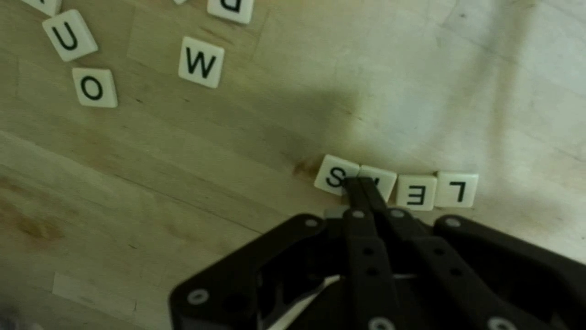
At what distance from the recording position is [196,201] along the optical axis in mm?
192

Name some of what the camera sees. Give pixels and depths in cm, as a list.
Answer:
- tile (382,176): 16.8 cm

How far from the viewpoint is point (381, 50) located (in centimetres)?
14.6

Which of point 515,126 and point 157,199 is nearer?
point 515,126

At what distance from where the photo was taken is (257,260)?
100 mm

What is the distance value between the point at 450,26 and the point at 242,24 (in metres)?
0.088

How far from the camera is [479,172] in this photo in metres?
0.165

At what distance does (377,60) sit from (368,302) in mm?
108

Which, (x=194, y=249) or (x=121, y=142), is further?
(x=194, y=249)

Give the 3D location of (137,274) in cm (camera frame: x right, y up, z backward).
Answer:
(-10.5, -7.2, -22.3)

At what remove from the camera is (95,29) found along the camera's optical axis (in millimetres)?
156

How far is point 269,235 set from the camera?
11.3 cm

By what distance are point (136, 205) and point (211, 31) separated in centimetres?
11.1

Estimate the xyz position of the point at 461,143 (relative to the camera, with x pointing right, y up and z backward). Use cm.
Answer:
(7.9, 1.1, -15.9)

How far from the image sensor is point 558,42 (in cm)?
13.7

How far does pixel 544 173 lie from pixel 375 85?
0.093 m

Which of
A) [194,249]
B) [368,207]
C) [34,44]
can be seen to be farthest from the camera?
[194,249]

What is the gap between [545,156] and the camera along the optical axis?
15.8 cm
